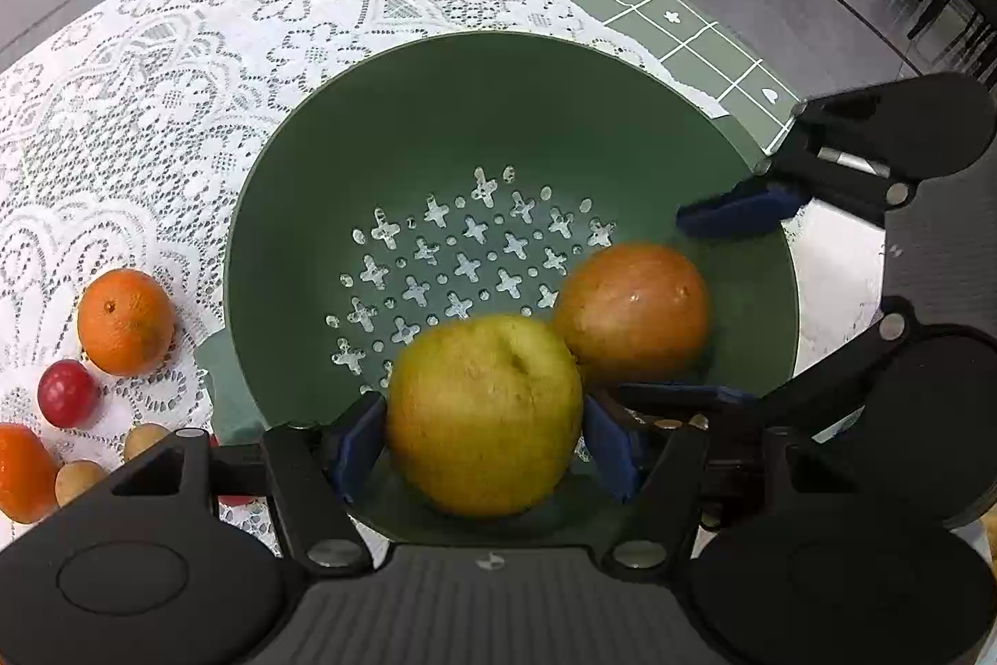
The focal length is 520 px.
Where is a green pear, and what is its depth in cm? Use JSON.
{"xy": [484, 409], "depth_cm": 12.4}
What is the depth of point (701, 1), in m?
1.134
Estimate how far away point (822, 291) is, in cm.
27.0
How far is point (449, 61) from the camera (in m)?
0.201
